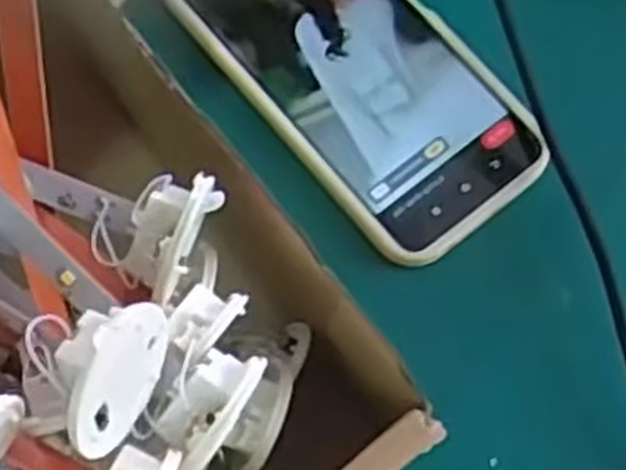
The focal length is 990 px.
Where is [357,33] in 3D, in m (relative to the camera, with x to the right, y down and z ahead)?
(0.018, -0.081, 0.398)

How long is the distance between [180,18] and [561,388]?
0.681 feet

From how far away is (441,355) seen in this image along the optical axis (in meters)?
0.369

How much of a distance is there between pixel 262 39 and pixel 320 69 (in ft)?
0.087

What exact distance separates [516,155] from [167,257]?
0.174m

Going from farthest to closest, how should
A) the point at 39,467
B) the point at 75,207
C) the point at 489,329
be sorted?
1. the point at 489,329
2. the point at 75,207
3. the point at 39,467

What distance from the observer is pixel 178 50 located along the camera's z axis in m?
0.404

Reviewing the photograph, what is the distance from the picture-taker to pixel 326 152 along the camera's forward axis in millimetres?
384

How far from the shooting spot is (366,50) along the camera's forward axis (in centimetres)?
39.6

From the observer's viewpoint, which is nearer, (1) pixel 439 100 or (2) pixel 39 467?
(2) pixel 39 467

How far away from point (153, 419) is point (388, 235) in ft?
0.464

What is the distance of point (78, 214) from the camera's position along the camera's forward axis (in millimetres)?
274

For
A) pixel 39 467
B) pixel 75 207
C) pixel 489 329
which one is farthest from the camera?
pixel 489 329

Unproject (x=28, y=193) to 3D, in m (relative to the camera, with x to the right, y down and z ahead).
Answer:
(-0.078, -0.011, 0.270)

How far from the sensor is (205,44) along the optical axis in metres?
0.396

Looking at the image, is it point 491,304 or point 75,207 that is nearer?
point 75,207

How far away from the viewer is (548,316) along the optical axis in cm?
36.1

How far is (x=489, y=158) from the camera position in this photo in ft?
1.256

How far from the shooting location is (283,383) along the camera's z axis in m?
0.303

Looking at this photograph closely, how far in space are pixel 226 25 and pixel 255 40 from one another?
0.014 meters

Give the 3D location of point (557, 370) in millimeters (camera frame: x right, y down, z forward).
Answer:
(89, 49, 359)

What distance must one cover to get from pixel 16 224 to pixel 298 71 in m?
0.165
